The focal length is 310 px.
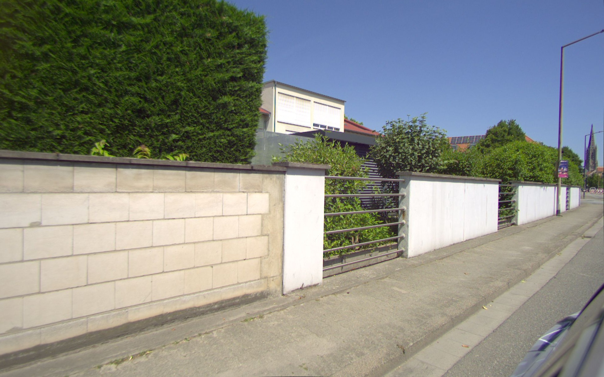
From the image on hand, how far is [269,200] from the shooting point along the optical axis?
3.73 m

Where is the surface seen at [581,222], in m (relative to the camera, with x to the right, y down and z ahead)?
(11.69, 1.49, 12.88)

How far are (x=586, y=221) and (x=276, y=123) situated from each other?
1929cm

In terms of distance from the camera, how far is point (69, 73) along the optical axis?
3.05 metres

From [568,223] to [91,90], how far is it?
16.1 meters

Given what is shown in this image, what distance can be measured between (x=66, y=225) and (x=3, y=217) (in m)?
0.38

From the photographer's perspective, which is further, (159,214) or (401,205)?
(401,205)

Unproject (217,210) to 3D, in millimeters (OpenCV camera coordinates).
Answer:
(-853, 260, 3322)

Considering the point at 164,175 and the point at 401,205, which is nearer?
the point at 164,175

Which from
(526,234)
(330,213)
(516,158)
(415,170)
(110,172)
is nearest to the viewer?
(110,172)

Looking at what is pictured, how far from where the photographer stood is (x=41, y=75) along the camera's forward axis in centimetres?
295

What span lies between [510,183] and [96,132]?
484 inches

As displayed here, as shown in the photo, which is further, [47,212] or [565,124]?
[565,124]

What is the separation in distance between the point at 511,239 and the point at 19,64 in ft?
33.3

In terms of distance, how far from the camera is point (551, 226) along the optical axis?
11406 mm

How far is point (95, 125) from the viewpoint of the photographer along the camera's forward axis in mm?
3273

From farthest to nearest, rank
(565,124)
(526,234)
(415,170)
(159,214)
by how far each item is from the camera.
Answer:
(565,124) > (526,234) > (415,170) > (159,214)

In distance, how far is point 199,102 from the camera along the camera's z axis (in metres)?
3.98

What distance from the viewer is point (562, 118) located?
15700 millimetres

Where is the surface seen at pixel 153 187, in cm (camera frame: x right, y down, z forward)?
(-135, 2, 291)

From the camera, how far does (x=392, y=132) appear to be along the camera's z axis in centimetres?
693

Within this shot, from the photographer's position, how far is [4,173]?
225 cm

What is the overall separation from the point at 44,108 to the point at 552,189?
18784 millimetres
